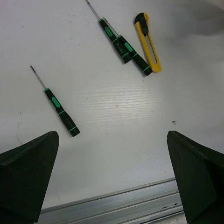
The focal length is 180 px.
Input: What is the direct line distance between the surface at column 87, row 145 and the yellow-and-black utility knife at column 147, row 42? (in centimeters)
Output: 24.3 cm
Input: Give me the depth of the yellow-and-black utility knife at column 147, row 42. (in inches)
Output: 14.9 in
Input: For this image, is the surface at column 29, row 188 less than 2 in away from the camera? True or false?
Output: False
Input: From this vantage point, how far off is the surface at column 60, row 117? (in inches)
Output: 12.6 in
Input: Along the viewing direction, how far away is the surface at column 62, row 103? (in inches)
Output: 13.0 in
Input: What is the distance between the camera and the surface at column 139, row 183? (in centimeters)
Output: 35.4 cm
